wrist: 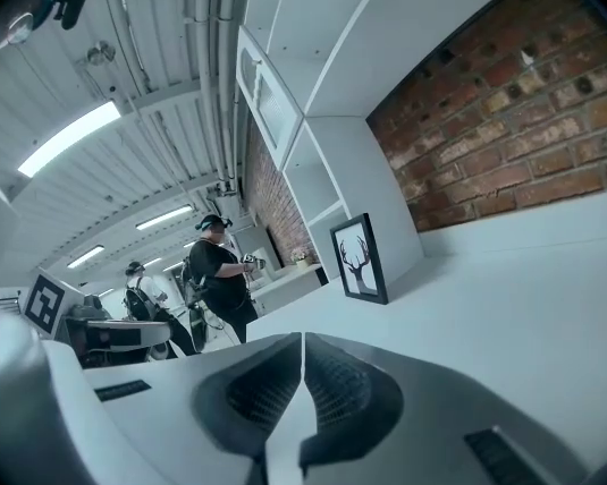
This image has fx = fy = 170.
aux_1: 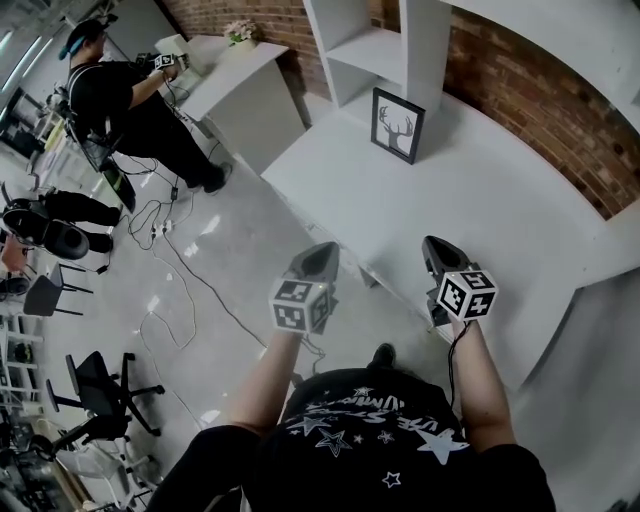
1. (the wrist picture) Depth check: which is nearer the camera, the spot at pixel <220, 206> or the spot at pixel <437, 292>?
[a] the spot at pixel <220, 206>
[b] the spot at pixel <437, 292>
[b] the spot at pixel <437, 292>
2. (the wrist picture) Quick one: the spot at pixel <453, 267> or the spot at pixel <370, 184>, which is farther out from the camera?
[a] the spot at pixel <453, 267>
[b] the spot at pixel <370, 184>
[b] the spot at pixel <370, 184>
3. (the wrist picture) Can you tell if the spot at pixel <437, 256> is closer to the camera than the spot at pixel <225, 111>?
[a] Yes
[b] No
[a] Yes
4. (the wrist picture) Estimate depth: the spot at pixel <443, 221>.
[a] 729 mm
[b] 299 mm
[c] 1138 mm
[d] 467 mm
[d] 467 mm
